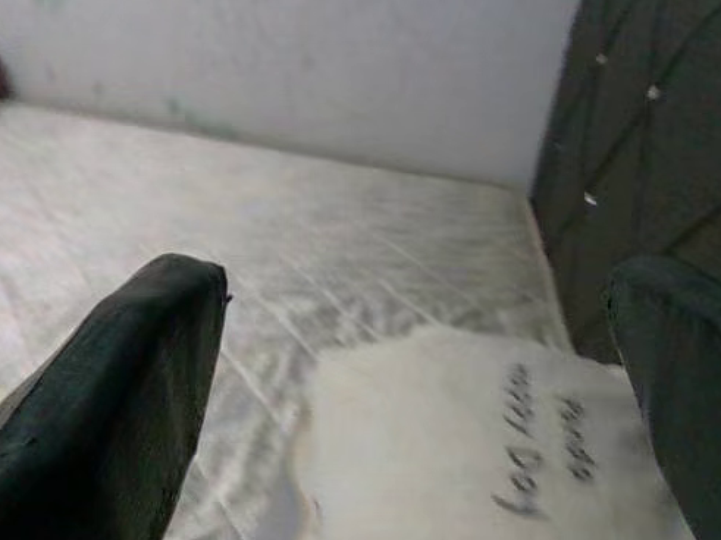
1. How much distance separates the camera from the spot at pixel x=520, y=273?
Relative to the camera, the spot at pixel x=520, y=273 sits at a depth of 96.5 centimeters.
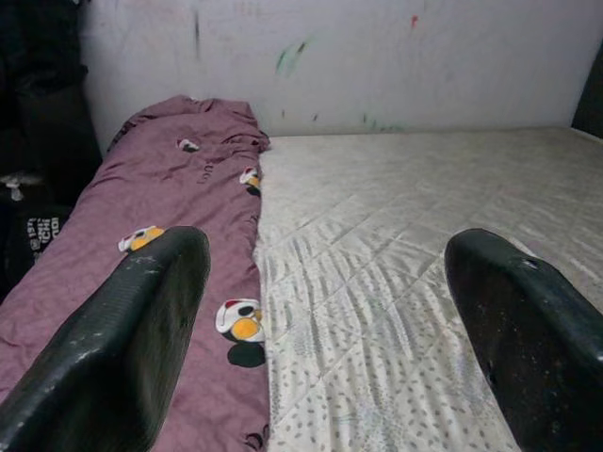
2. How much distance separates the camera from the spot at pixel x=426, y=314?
Relative to the camera, the spot at pixel x=426, y=314 sits at a depth of 62.3 centimeters.
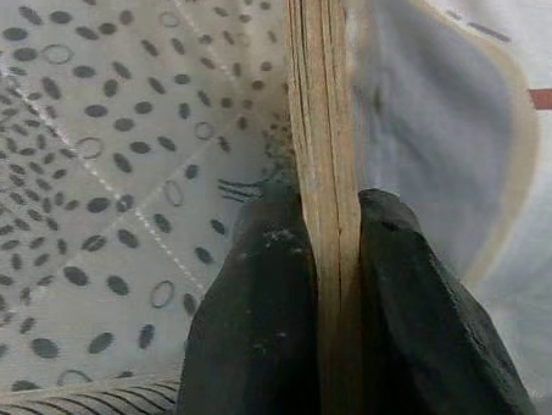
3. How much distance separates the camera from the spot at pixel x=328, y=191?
Relative to the camera, the spot at pixel x=328, y=191 sits at a depth of 7.5 centimeters.
